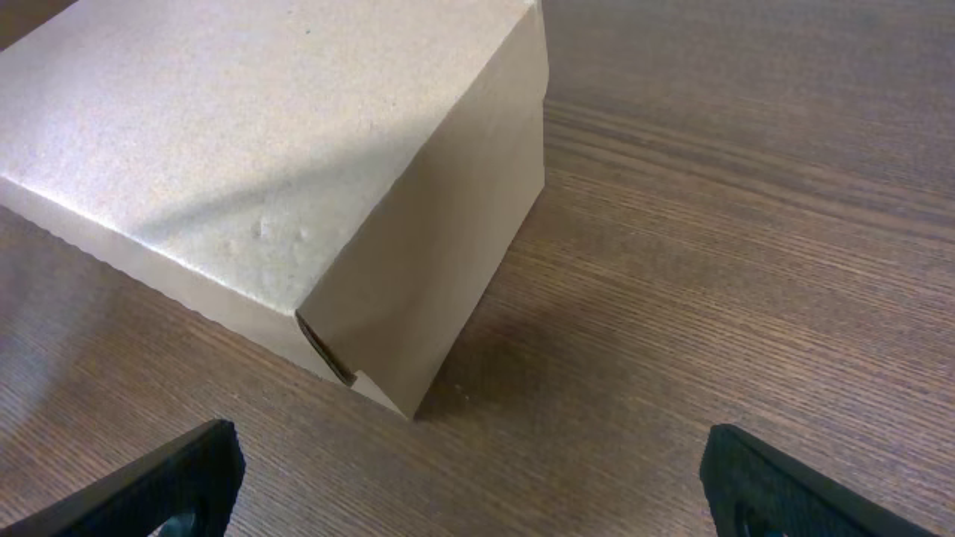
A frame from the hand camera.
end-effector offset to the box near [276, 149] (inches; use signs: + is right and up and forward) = [-2.2, 1.7, 2.6]
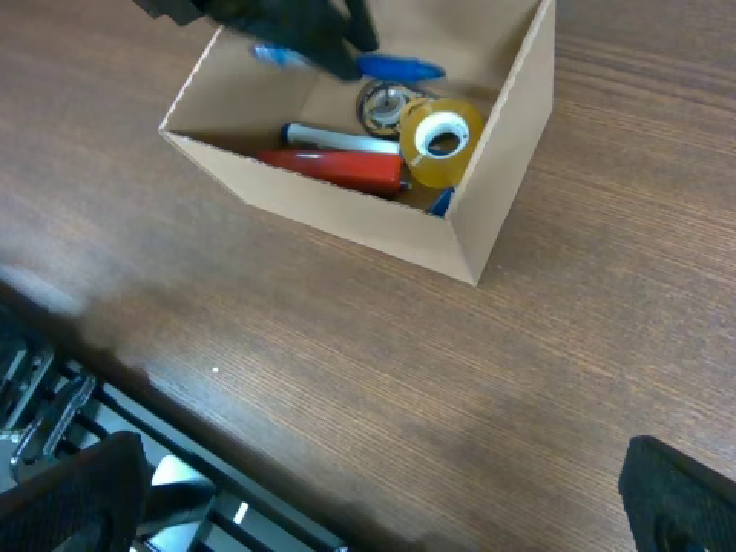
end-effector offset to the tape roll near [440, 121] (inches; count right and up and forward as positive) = [1.3, 1.1, 10.3]
